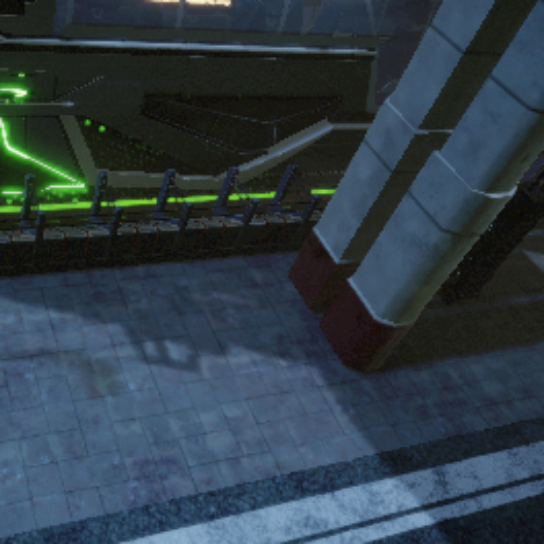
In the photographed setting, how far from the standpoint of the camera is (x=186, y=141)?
36.9ft

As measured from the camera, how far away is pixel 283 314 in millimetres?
11290

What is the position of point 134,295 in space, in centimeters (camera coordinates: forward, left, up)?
(1037, 224, -38)

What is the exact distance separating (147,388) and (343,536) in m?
3.15

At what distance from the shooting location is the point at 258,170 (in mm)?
12495

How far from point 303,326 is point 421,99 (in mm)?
4036

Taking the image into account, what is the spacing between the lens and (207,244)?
1133 cm

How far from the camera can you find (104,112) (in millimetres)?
9942

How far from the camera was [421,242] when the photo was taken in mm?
9280

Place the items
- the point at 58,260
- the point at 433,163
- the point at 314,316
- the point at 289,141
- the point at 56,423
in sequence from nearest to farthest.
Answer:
the point at 56,423, the point at 433,163, the point at 58,260, the point at 314,316, the point at 289,141

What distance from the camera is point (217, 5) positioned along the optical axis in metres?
9.81

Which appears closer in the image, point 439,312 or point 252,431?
point 252,431

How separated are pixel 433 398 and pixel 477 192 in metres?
3.91

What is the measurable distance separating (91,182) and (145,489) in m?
5.65

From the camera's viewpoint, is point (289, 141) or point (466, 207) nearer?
point (466, 207)

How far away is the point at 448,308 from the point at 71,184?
714 cm

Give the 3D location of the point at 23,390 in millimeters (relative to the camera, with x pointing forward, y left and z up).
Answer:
(8465, 3373, -1616)

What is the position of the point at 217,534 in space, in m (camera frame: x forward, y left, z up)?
(8.20, 0.73, -3.22)

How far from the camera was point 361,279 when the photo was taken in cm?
1031

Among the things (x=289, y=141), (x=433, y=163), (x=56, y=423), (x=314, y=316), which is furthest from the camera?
(x=289, y=141)

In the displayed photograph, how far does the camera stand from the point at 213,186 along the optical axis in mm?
12488

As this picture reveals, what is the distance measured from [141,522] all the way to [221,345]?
3184 mm

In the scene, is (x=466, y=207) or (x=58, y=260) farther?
(x=58, y=260)
